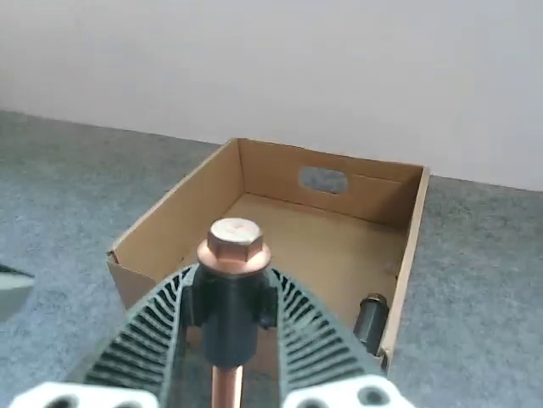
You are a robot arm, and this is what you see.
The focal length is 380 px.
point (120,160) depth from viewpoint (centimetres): 50.6
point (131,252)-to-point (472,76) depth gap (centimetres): 9.2
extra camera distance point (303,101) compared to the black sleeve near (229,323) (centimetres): 32.8
